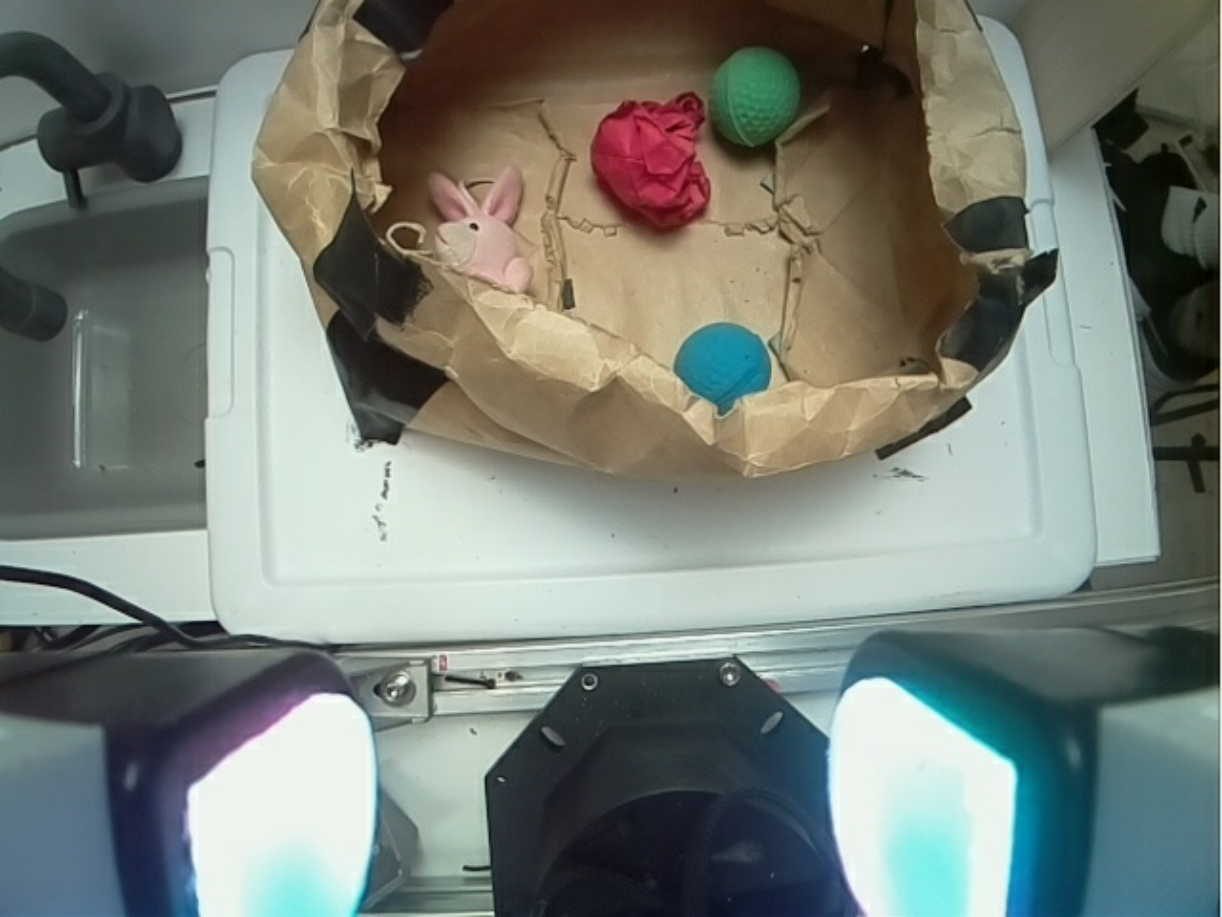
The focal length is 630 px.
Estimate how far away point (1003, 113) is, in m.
0.194
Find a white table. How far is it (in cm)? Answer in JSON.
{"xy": [632, 547], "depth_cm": 29.3}
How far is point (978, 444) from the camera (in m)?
0.295
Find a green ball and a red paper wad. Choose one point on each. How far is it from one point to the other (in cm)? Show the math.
Green ball: pixel (757, 96), depth ≈ 27.0 cm
Red paper wad: pixel (652, 159), depth ≈ 26.1 cm
Gap in the image plane ≈ 5.9 cm
Depth gap = 27.0 − 26.1 = 0.9 cm
Straight-line distance = √(gap in the image plane² + depth gap²) = √(5.9² + 0.9²) = 6.0 cm
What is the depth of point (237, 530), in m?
0.294
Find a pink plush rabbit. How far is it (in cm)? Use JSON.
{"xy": [480, 224], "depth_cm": 27.2}
